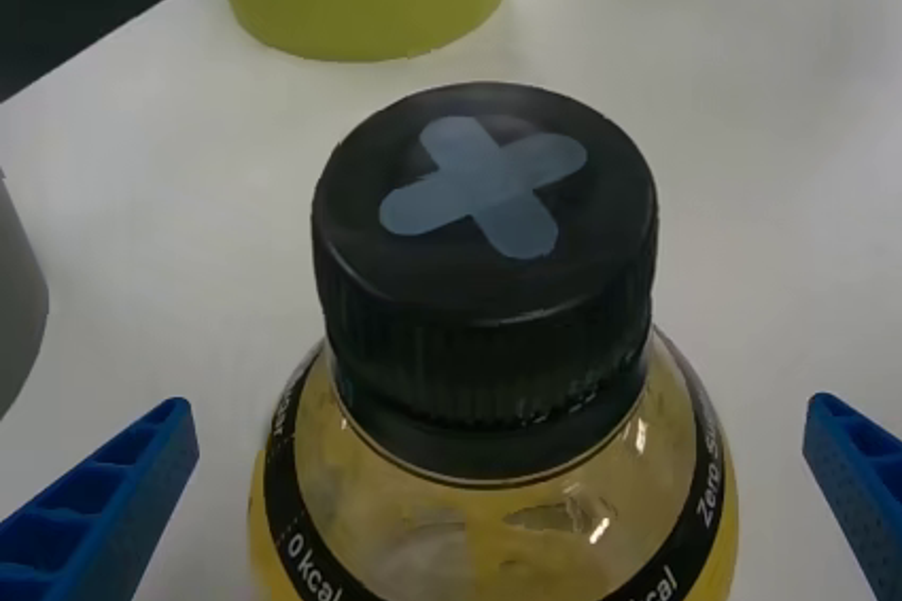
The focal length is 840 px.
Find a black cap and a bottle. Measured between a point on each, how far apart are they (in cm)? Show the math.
Black cap: at (465, 279), depth ≈ 6.3 cm
Bottle: at (493, 521), depth ≈ 8.0 cm
Gap in the image plane ≈ 2.5 cm
Depth gap = 8.0 - 6.3 = 1.7 cm
Straight-line distance = √(gap in the image plane² + depth gap²) = √(2.5² + 1.7²) = 3.0 cm
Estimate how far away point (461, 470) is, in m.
0.07
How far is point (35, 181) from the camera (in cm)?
36.3
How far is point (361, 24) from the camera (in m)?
0.40
